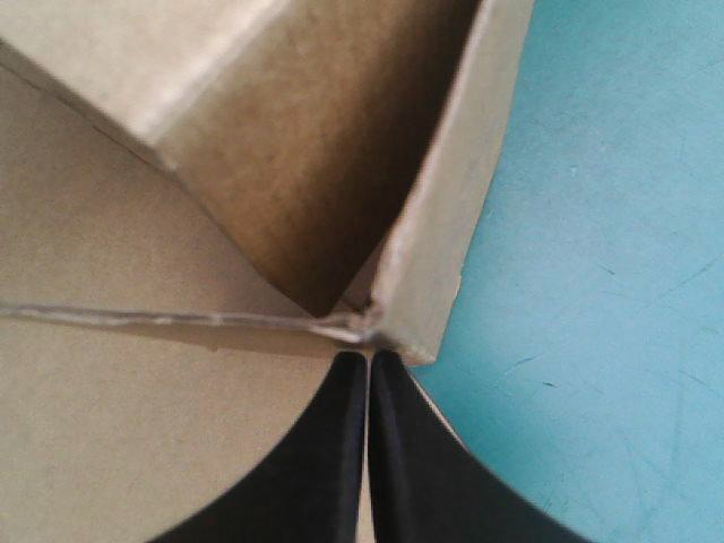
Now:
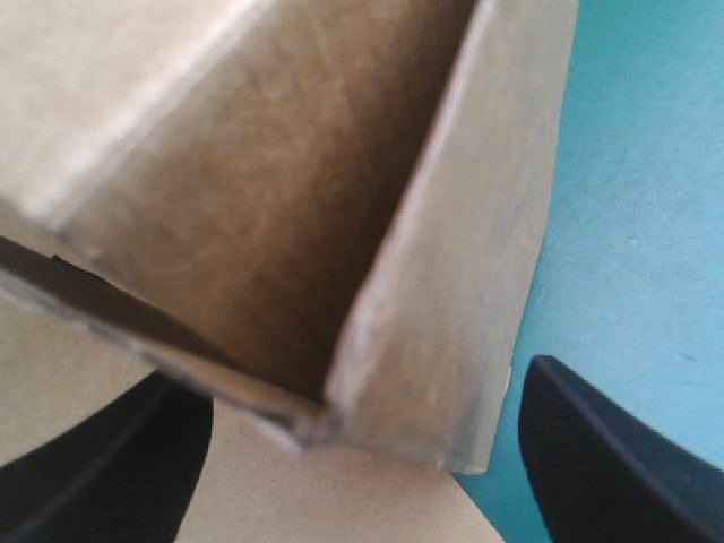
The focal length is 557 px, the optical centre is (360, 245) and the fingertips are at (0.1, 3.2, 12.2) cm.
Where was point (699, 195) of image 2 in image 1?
[634, 131]
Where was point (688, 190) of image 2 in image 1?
[624, 126]
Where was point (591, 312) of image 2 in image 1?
[531, 230]
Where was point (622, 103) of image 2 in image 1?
[576, 41]
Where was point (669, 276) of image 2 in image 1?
[600, 202]
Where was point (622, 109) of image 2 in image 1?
[576, 46]
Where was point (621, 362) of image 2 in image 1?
[552, 273]
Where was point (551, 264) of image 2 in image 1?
[501, 185]
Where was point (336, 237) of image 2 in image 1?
[333, 169]
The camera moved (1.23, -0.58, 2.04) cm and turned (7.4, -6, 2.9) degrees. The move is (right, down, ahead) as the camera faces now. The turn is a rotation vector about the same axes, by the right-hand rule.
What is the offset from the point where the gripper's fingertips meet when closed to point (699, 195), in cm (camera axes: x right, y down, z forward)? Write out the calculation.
Same point in image 1: (634, 131)
Lens distortion: small, but the parallax is too slight for a reliable depth
Estimated depth ≈ 22.5 cm
Right of the camera ≈ 13.5 cm
Down from the camera ≈ -2.0 cm
From the fingertips = (right, down, depth) − fingertips = (13.5, -2.0, 22.5) − (0.1, 3.2, 12.2) = (13.4, -5.2, 10.3) cm
Between the fingers? no
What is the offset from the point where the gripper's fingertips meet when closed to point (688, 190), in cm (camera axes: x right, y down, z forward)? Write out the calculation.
Same point in image 1: (624, 126)
Lens distortion: small, but the parallax is too slight for a reliable depth
Estimated depth ≈ 22.7 cm
Right of the camera ≈ 13.2 cm
Down from the camera ≈ -2.2 cm
From the fingertips = (right, down, depth) − fingertips = (13.2, -2.2, 22.7) − (0.1, 3.2, 12.2) = (13.1, -5.4, 10.5) cm
Between the fingers? no
